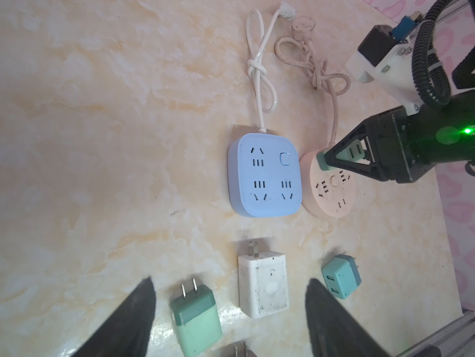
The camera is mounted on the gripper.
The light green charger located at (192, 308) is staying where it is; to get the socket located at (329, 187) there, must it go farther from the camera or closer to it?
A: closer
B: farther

A

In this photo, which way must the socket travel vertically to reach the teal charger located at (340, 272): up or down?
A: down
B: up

A

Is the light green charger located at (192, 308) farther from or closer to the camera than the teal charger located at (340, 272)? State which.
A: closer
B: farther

A

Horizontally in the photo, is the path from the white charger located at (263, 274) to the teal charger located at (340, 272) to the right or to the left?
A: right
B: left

A

